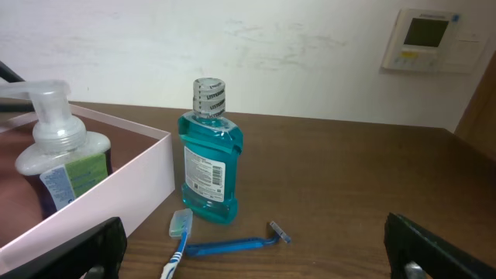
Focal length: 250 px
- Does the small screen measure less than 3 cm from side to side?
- No.
